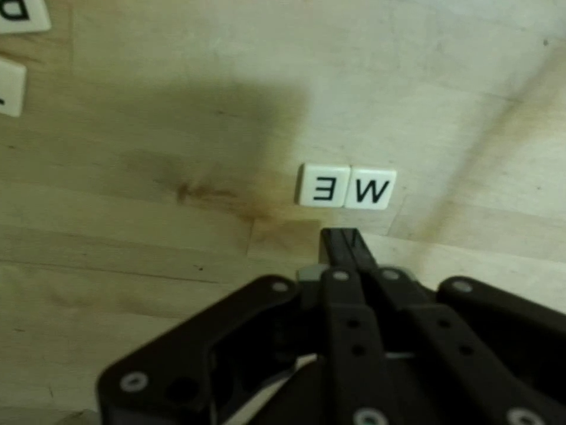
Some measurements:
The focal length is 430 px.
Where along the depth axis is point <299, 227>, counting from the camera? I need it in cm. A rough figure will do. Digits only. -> 19
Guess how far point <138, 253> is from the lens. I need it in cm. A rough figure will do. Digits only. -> 19
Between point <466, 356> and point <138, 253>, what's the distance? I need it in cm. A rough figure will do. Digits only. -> 15
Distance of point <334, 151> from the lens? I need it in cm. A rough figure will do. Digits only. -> 17
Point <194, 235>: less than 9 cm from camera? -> No.
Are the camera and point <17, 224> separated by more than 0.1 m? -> Yes.
